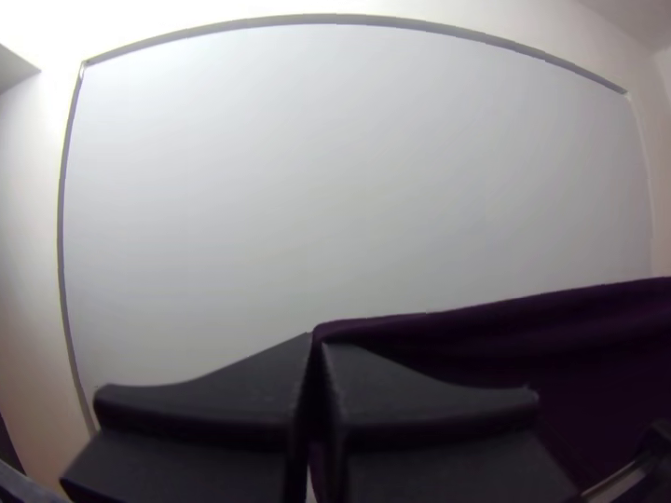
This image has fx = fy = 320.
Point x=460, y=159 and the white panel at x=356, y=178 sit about 9.6 in from each other.
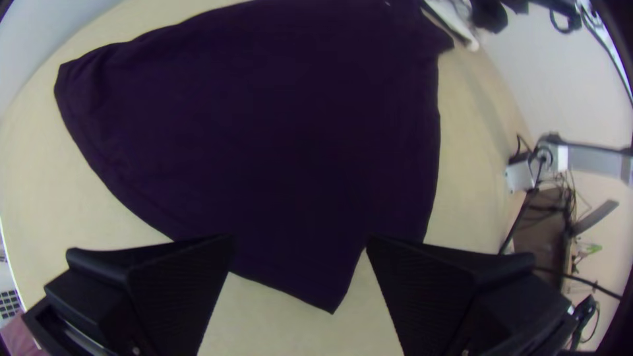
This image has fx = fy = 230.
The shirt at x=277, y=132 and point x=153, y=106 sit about 5.6 in from each other.
